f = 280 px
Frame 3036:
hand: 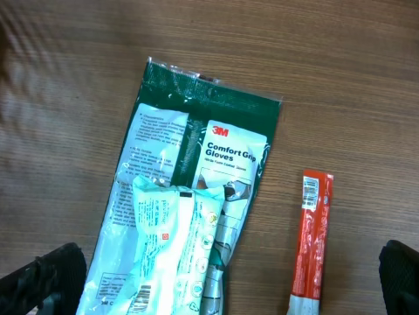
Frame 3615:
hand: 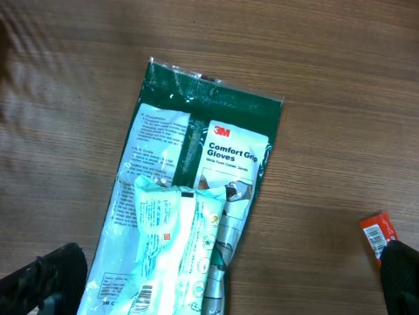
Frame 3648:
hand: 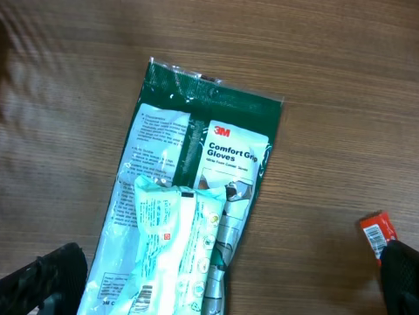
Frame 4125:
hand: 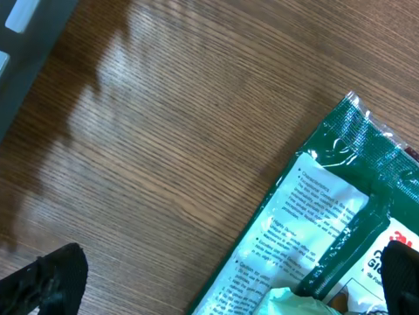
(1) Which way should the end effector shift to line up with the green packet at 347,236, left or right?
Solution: right
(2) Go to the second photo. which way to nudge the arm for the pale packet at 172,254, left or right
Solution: left
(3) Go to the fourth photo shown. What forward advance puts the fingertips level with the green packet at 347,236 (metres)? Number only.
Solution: 0.067
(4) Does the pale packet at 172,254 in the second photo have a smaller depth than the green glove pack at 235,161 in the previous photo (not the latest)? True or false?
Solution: True.
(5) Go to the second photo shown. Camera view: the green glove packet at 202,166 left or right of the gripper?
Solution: left
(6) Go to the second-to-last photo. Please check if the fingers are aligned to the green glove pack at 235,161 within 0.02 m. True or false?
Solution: False.
